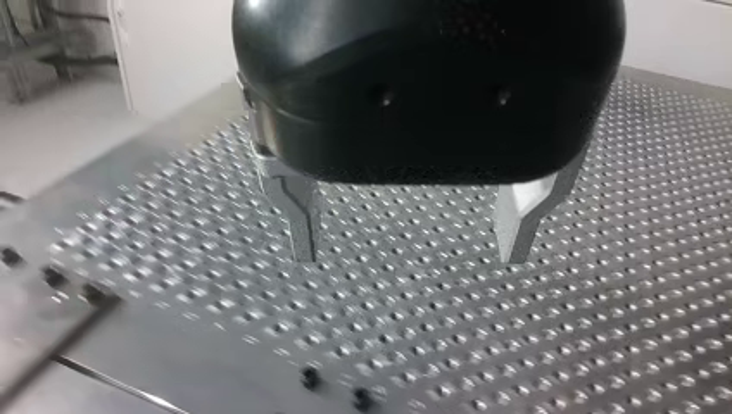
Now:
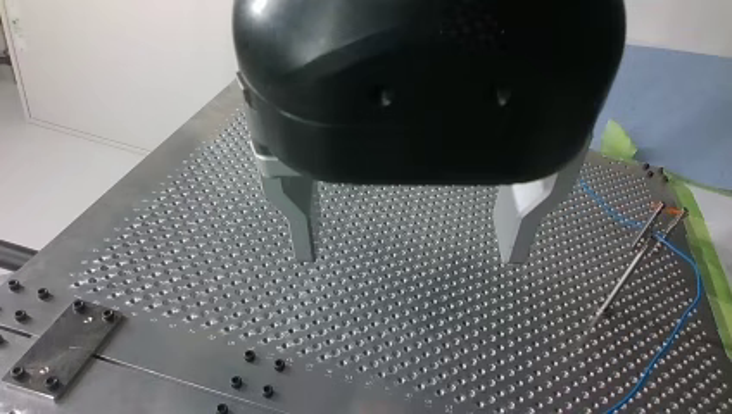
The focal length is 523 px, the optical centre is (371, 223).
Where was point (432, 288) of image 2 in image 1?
[622, 283]
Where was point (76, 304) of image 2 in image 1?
[49, 272]
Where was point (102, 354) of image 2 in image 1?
[68, 355]
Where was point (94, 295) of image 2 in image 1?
[80, 262]
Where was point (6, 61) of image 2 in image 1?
[115, 61]
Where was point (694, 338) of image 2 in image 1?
out of view
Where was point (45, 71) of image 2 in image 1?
[146, 65]
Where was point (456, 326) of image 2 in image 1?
[678, 349]
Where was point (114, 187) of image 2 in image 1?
[152, 127]
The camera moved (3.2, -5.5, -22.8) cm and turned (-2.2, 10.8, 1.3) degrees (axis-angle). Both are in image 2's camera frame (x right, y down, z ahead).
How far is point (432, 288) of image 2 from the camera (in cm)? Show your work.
Same point in image 1: (622, 283)
Lens distortion: small
Without the rotation = (622, 283) rotated by (2.2, -10.8, -1.3) degrees = (510, 255)
Shift in x = 510 - 432 = 78 px
Pixels from centre = 510 - 371 = 139 px
Depth = (focal length · move right - pixels from centre · move ahead) / shift = (523 · 3.2 - 139 · (-22.8)) / 78 = (1673.6 - (-3169.2)) / 78 = 4842.8 / 78 = 62.1 cm
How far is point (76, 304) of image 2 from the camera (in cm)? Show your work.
Same point in image 1: (49, 272)
Lens distortion: small
Without the rotation = (49, 272) rotated by (2.2, -10.8, -1.3) degrees = (-104, 267)
Shift in x = -104 - 76 = -180 px
Pixels from centre = -104 - 371 = -475 px
Depth = (focal length · move right - pixels from centre · move ahead) / shift = (523 · 3.2 - (-475) · (-22.8)) / (-180) = (1673.6 - 10830) / (-180) = -9156.4 / (-180) = 50.9 cm
